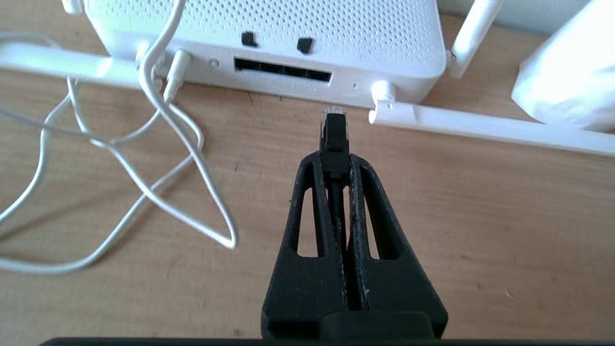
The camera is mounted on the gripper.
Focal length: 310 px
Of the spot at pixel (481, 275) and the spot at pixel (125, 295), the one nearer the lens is the spot at pixel (125, 295).
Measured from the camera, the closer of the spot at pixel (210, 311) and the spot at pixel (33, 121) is the spot at pixel (210, 311).
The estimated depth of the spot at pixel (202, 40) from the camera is 16.4 centimeters.
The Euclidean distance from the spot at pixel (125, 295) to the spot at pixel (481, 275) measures 17.5 centimeters.
